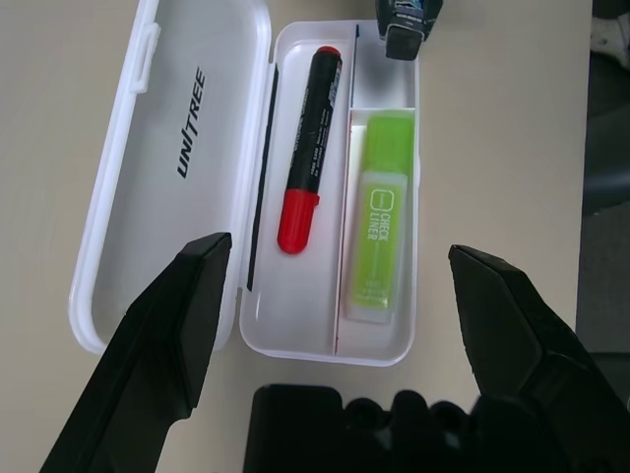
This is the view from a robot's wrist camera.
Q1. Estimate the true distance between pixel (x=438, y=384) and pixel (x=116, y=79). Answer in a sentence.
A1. Measured point to point, pixel (x=438, y=384) and pixel (x=116, y=79) are 11 in apart.

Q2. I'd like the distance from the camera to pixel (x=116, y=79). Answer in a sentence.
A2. The distance from the camera to pixel (x=116, y=79) is 10 in.

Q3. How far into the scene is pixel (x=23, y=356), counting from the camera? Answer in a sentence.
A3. From where the picture was taken, pixel (x=23, y=356) is about 8 in away.

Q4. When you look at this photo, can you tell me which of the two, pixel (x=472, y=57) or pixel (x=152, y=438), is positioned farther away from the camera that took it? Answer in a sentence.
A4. Between pixel (x=472, y=57) and pixel (x=152, y=438), the object deeper in the scene is pixel (x=472, y=57).

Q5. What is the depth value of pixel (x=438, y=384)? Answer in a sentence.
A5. The depth of pixel (x=438, y=384) is 7 in.

